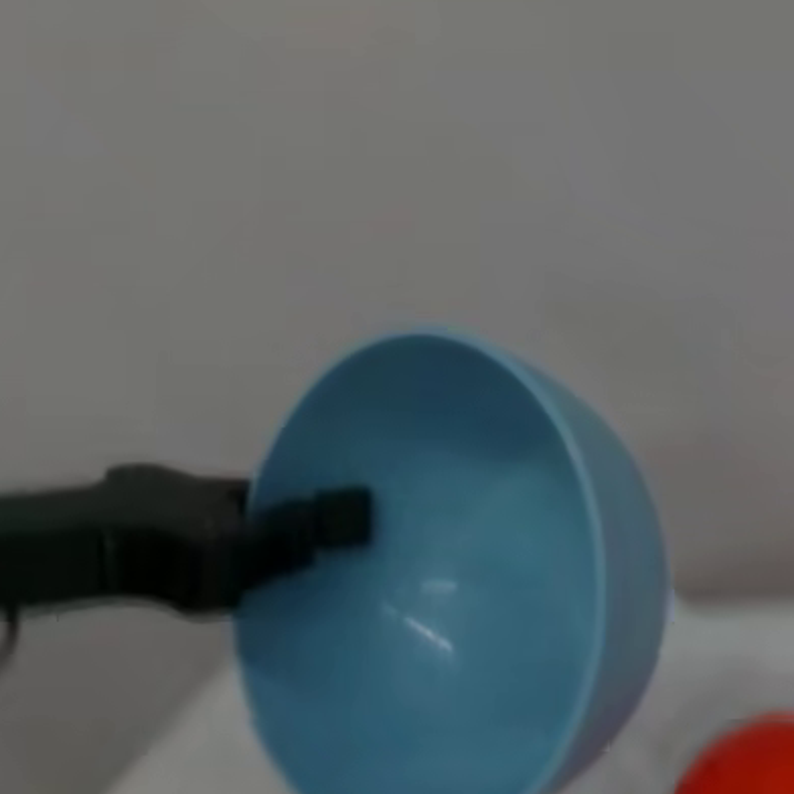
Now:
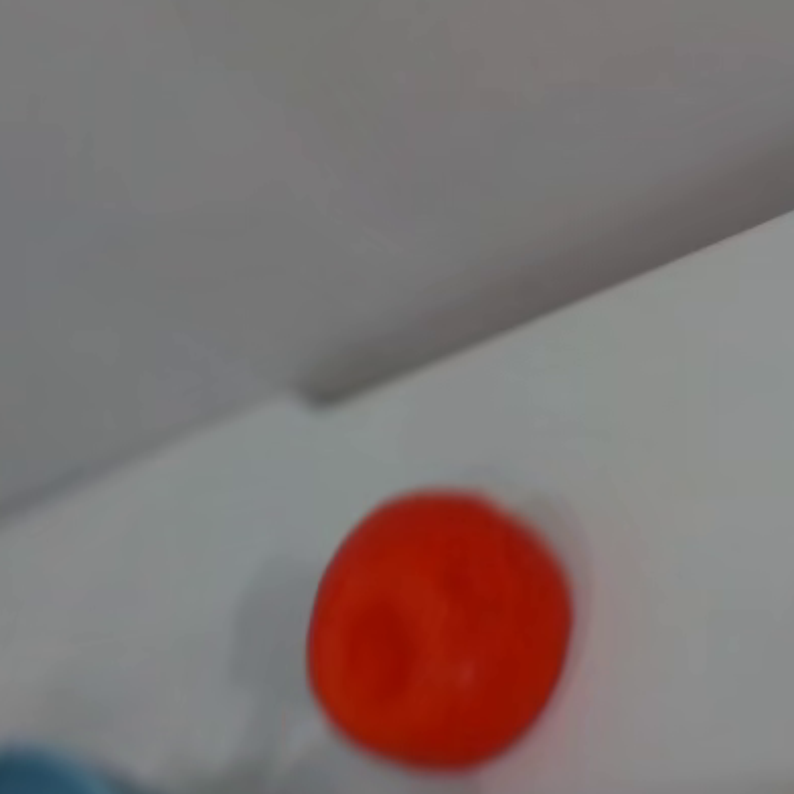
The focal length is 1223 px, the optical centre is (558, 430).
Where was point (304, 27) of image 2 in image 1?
out of view
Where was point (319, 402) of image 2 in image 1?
[683, 590]
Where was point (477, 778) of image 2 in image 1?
out of view
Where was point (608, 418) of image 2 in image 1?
out of view
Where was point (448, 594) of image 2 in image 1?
out of view
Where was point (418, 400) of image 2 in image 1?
[792, 623]
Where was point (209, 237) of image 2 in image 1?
[657, 419]
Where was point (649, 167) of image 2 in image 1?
out of view
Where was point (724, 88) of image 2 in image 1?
out of view
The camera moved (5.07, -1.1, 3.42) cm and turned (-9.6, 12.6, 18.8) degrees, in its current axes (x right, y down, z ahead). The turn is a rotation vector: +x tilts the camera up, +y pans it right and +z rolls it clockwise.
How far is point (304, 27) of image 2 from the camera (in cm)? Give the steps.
In image 1: out of view, so can't triangulate
Depth ≈ 41.2 cm
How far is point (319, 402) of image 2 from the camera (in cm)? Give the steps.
In image 1: (683, 590)
Lens distortion: small
Without the rotation = (683, 590) rotated by (9.6, -12.6, -18.8) degrees = (428, 382)
Disparity in x = 428 - 319 = 109 px
Pixels from centre = 428 - 558 = -130 px
Depth = (focal length × move right - pixels from centre × move ahead) / disparity = (1223 × 5.07 - (-130) × 3.42) / 109 = (6200.61 - (-444.6)) / 109 = 6645.21 / 109 = 61.0 cm
